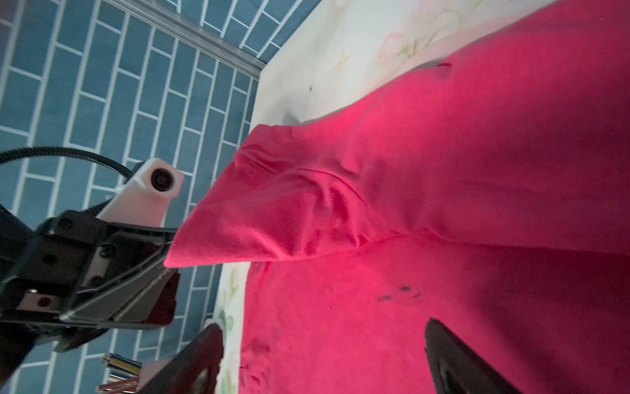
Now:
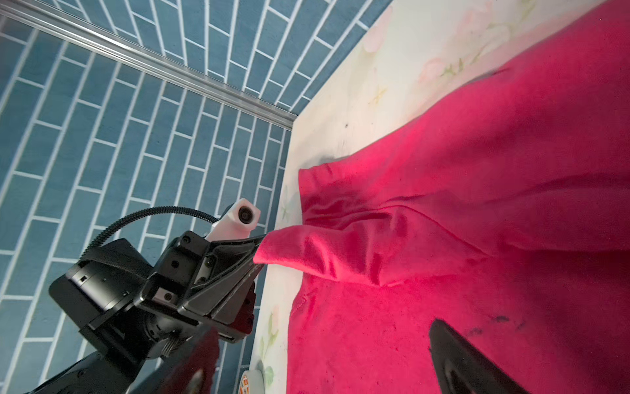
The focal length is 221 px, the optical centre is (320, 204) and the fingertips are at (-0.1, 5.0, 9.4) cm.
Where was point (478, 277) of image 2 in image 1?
[395, 253]
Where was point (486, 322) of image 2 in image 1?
[395, 290]
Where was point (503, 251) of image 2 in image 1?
[415, 234]
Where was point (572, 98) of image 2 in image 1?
[486, 106]
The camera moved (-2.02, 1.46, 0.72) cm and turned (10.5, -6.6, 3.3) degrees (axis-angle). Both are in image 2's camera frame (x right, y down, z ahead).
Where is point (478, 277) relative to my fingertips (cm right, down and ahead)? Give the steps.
In image 1: (395, 253)
Lens distortion: small
With the camera's turn undone = (395, 253) rotated by (-10.5, 6.6, -3.3) degrees = (435, 296)
Disparity in x = 435 − 478 = -43 px
Pixels from centre = 435 − 320 = 115 px
Depth = (focal length × move right − pixels from centre × move ahead) / disparity = (221 × (-2.02) − 115 × 0.72) / (-43) = (-446.42 − 82.8) / (-43) = -529.22 / (-43) = 12.3 cm
Right of the camera ≈ 8.8 cm
Down from the camera ≈ 3.8 cm
From the fingertips = (right, down, depth) − fingertips = (8.8, 3.8, 12.3) − (-0.1, 5.0, 9.4) = (8.9, -1.2, 2.9) cm
Between the fingers? no
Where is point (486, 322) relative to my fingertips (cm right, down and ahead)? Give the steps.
In image 1: (395, 290)
Lens distortion: small
With the camera's turn undone = (395, 290) rotated by (-10.5, 6.6, -3.3) degrees = (441, 341)
Disparity in x = 441 − 486 = -45 px
Pixels from centre = 441 − 320 = 121 px
Depth = (focal length × move right − pixels from centre × move ahead) / disparity = (221 × (-2.02) − 121 × 0.72) / (-45) = (-446.42 − 87.12) / (-45) = -533.54 / (-45) = 11.9 cm
Right of the camera ≈ 9.0 cm
Down from the camera ≈ 6.0 cm
From the fingertips = (right, down, depth) − fingertips = (9.0, 6.0, 11.9) − (-0.1, 5.0, 9.4) = (9.1, 1.0, 2.5) cm
Between the fingers? no
